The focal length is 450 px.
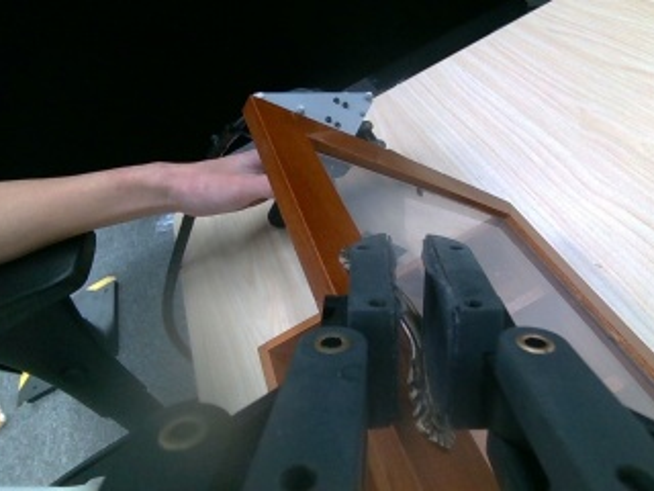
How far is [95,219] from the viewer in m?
0.404

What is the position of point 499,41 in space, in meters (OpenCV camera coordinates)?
(0.204, -0.241, 0.506)

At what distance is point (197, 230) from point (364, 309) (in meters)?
0.455

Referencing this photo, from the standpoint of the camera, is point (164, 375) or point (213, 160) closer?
point (213, 160)

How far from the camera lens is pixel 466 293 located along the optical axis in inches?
3.19

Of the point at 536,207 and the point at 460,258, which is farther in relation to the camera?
the point at 536,207

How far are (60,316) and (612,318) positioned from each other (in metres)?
0.467

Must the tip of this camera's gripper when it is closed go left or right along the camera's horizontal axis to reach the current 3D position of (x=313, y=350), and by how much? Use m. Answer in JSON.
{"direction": "left", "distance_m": 0.021}

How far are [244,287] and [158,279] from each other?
1.219 meters

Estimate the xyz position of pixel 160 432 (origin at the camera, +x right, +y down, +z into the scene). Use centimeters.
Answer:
(-2.1, 2.4, 6.0)

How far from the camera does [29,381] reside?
145.5 centimetres

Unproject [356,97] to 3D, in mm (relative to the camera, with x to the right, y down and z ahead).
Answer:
(23, -113, 337)

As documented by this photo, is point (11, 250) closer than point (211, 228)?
Yes

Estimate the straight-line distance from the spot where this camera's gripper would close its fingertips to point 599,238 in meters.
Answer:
0.282

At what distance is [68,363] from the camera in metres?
0.485

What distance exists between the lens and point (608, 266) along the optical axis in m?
0.305

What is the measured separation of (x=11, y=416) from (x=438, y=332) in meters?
1.698

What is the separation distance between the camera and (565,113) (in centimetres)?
40.3

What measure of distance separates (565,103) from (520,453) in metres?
0.434

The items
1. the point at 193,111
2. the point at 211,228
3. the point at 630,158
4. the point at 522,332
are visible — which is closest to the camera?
the point at 522,332

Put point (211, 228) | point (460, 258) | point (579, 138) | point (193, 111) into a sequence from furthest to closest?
1. point (193, 111)
2. point (211, 228)
3. point (579, 138)
4. point (460, 258)

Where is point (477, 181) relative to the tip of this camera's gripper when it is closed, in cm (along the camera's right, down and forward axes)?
(12.1, -6.7, 29.2)

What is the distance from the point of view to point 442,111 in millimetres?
472

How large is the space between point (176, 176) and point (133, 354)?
1.156 m

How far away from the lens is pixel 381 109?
0.515 meters

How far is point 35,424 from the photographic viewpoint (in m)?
1.349

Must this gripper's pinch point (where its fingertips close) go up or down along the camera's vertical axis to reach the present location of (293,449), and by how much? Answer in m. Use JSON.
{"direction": "down", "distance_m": 0.017}
